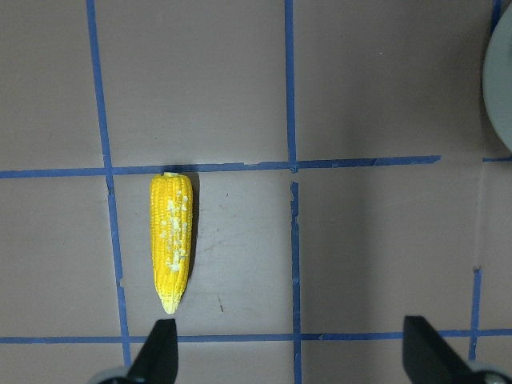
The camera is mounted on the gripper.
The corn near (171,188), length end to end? About 18.1 cm.
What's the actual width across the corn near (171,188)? About 4.7 cm.
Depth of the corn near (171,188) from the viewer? About 44.4 cm.
